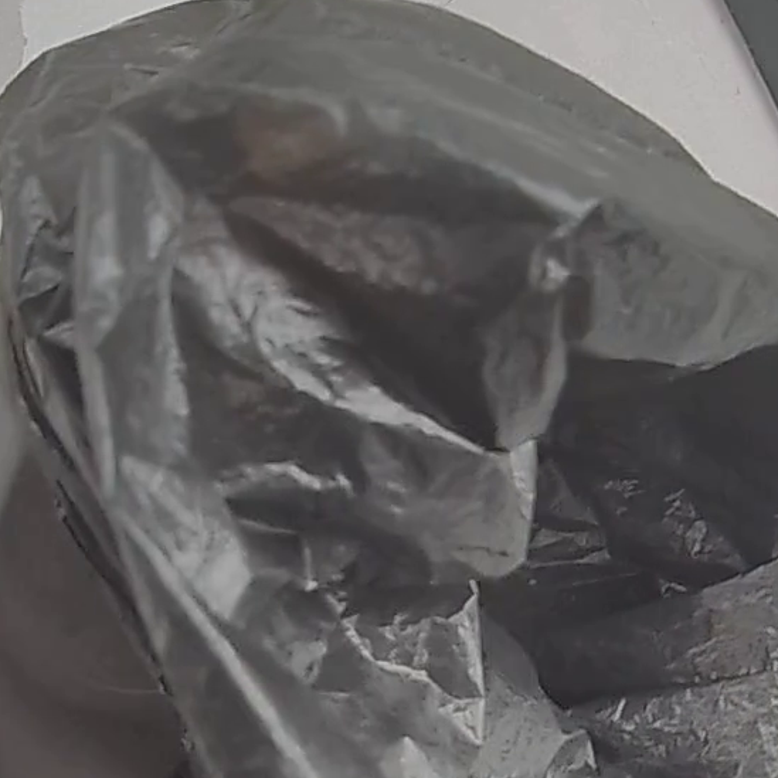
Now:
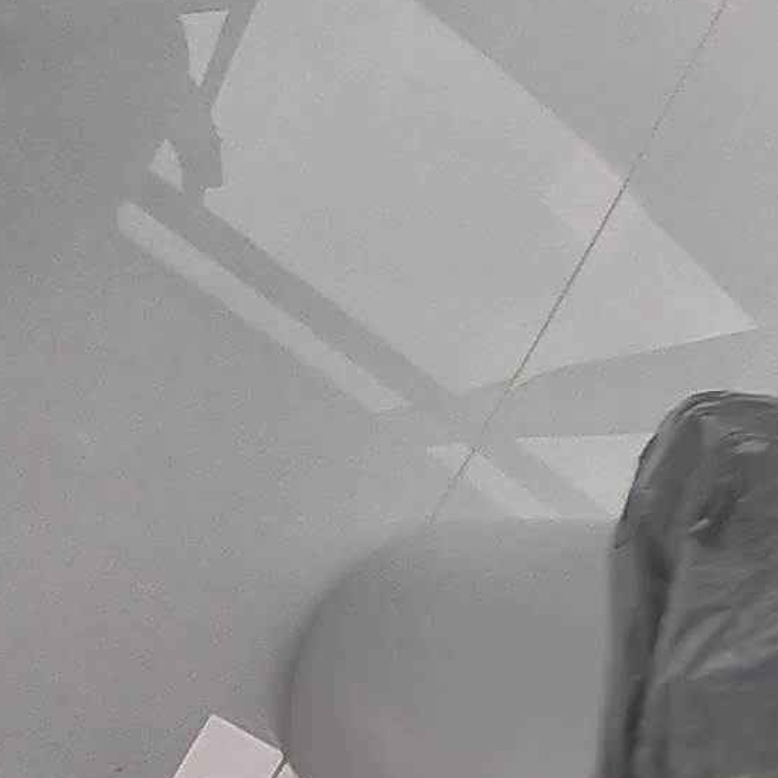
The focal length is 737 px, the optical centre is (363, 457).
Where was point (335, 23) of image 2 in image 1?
out of view
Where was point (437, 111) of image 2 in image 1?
out of view
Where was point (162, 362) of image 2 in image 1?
out of view
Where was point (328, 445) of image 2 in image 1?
out of view
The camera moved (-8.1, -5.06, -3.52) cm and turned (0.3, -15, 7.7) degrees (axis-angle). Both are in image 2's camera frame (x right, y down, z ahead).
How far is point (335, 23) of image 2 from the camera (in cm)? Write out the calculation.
Match in image 1: out of view, so can't triangulate
Depth ≈ 35.0 cm
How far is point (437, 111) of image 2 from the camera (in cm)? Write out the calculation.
Match in image 1: out of view, so can't triangulate
Depth ≈ 36.8 cm
